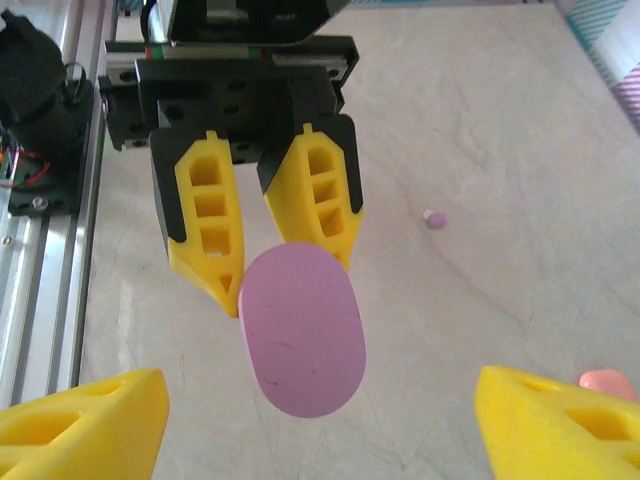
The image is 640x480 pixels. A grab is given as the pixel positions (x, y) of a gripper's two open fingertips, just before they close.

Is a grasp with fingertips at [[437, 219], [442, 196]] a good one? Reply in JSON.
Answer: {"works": false, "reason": "finger_hits_object"}

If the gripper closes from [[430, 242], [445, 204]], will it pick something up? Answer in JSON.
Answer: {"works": true}

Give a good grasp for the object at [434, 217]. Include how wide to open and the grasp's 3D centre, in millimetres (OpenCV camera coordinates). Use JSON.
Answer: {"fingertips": [[429, 234], [436, 208]], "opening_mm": 37, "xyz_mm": [135, -23, 450]}

